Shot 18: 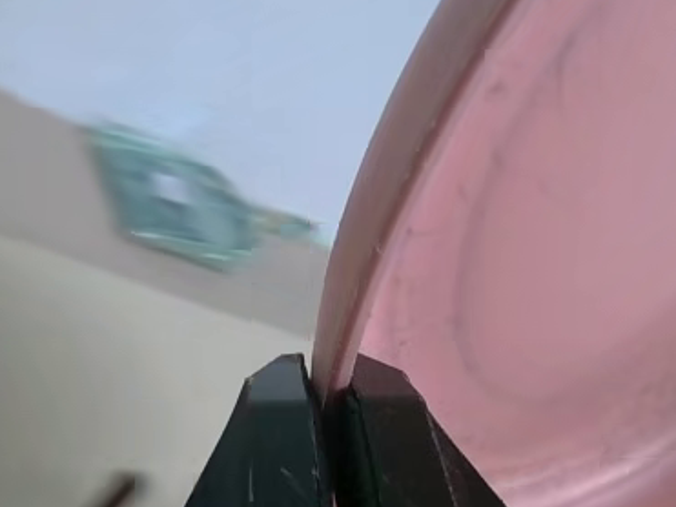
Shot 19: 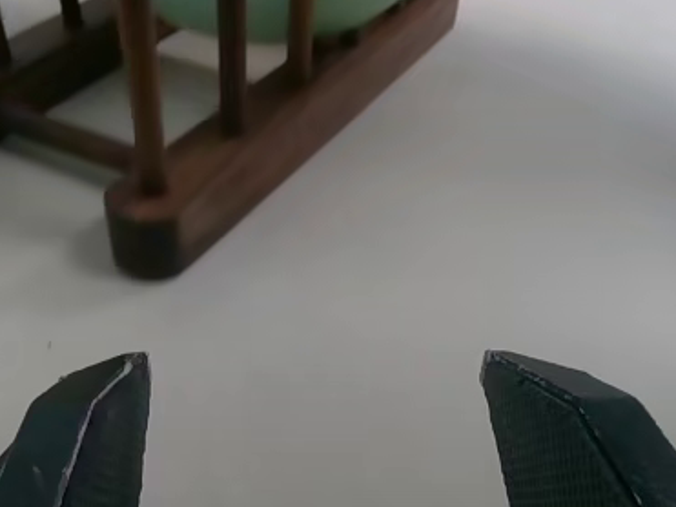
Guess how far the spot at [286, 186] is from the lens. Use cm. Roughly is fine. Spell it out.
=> Twenty-four centimetres.
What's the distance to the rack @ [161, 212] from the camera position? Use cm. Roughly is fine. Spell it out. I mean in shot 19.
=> Nineteen centimetres.
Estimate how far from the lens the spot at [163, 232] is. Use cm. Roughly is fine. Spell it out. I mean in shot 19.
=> Nineteen centimetres.
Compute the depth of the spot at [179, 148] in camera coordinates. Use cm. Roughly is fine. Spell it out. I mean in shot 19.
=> Twenty-one centimetres.
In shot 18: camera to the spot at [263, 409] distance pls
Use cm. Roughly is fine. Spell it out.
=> Seven centimetres.
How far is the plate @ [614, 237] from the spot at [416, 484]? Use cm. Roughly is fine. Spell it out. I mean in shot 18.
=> Nine centimetres.
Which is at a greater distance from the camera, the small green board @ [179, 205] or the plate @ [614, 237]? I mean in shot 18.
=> The small green board.
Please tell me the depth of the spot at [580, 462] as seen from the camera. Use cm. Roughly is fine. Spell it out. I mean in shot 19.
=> Eight centimetres.
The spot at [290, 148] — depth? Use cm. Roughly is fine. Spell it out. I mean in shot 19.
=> Twenty-three centimetres.
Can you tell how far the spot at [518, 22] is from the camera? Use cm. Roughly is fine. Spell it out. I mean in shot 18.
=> Six centimetres.
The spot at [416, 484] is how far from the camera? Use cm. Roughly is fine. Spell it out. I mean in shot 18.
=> Seven centimetres.
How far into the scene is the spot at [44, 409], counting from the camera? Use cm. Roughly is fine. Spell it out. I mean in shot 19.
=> Seven centimetres.
